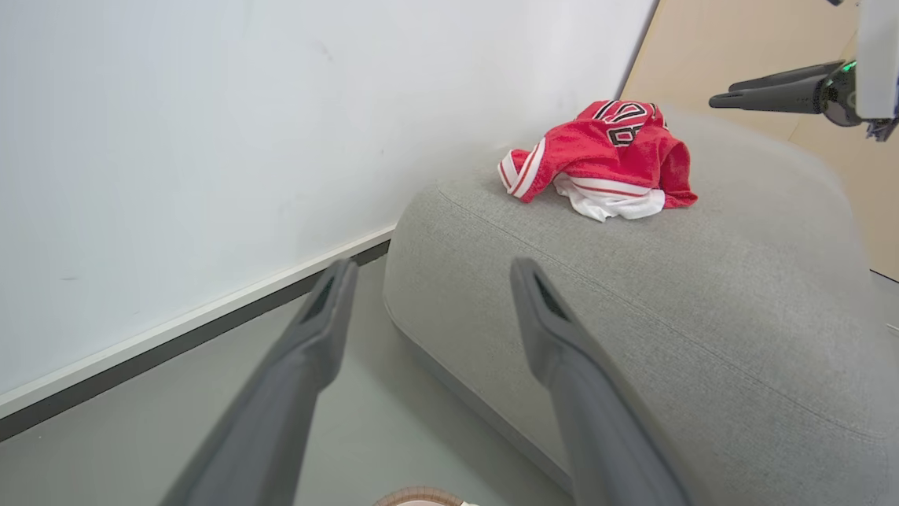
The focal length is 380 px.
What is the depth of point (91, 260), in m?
0.433
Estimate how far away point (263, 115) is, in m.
0.507
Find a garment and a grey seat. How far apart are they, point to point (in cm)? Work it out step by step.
Garment: at (612, 158), depth ≈ 42.2 cm
Grey seat: at (717, 292), depth ≈ 35.7 cm
Gap in the image plane ≈ 15.7 cm
Depth gap = 42.2 - 35.7 = 6.5 cm
Distance = √(gap in the image plane² + depth gap²) = √(15.7² + 6.5²) = 17.0 cm
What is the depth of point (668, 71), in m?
1.381
